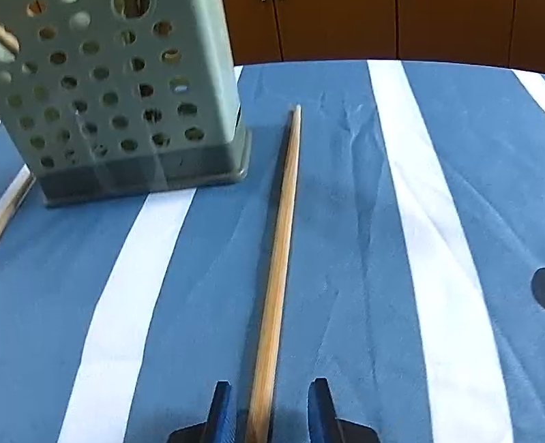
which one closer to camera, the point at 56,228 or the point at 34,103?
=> The point at 34,103, I think.
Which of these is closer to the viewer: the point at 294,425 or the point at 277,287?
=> The point at 294,425 is the nearer one.
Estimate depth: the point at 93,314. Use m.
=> 0.171 meters, roughly.
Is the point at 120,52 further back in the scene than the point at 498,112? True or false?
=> false
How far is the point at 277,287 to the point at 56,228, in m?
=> Roughly 0.143 meters in a straight line.
